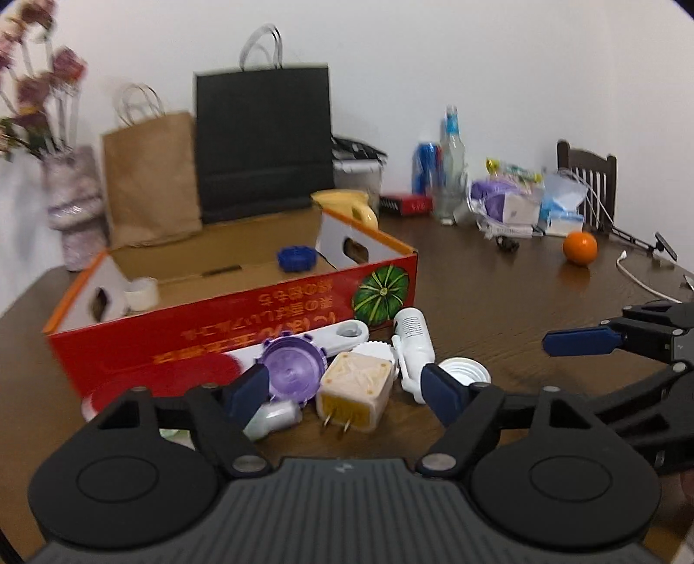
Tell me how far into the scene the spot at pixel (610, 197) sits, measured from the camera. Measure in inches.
Approximately 36.3 inches
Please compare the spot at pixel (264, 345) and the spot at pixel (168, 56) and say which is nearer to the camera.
The spot at pixel (264, 345)
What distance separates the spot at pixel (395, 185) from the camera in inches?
Approximately 30.7 inches
